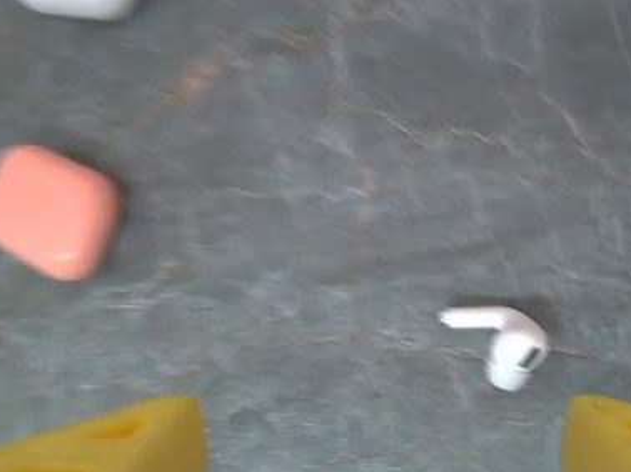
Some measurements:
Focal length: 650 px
what depth is pixel (611, 160) at Roughly 18.6 cm from the viewpoint.
How much distance separates the camera from pixel (196, 306)? Roughly 25.3 cm.
How much distance separates the camera from pixel (161, 44)? Roughly 26.4 cm.
